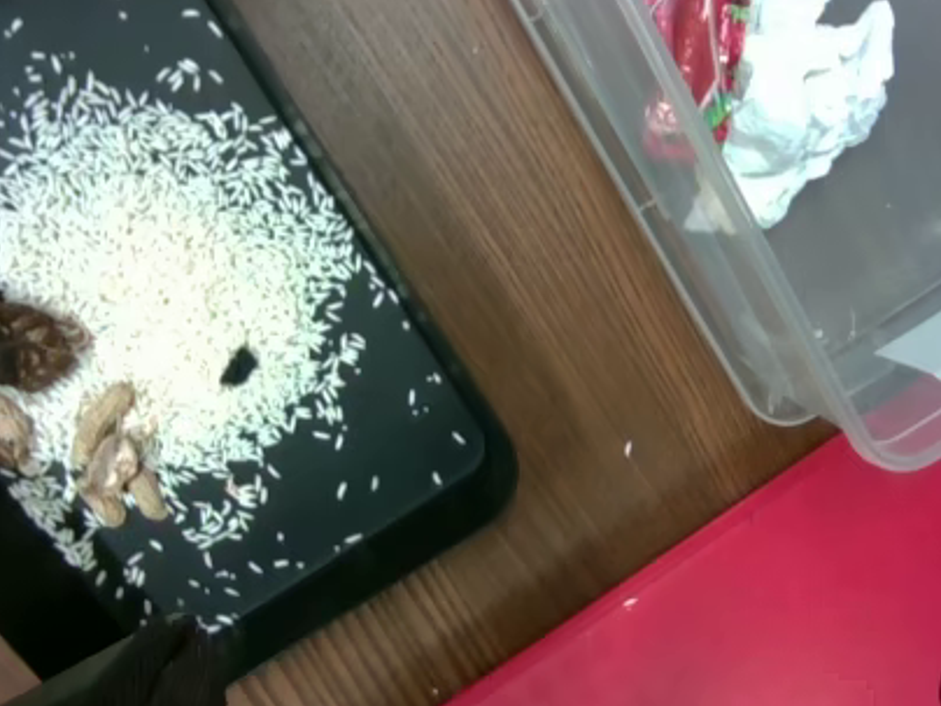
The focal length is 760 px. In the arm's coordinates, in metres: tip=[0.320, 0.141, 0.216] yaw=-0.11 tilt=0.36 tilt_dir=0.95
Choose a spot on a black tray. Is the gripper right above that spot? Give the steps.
Black tray: pixel (57, 611)
Where the gripper would land: (481, 394)
Offset right in the picture ≈ -0.167 m
Offset up in the picture ≈ -0.084 m
Picture right, in the arm's axes = (cos(yaw), sin(yaw)) = (cos(-0.11), sin(-0.11)) = (0.994, -0.110)
Picture up, in the arm's axes = (-sin(yaw), cos(yaw)) = (0.110, 0.994)
Move = offset right × picture right + offset up × picture up = -0.167 × (0.994, -0.110) + (-0.084) × (0.110, 0.994) = (-0.175, -0.065) m
New position = tip + move = (0.320, 0.141) + (-0.175, -0.065) = (0.145, 0.076) m
Length of the move = √((-0.175)² + (-0.065)²) = 0.187 m
Lined up (within 0.02 m)? 0.187 ≥ 0.02, so no
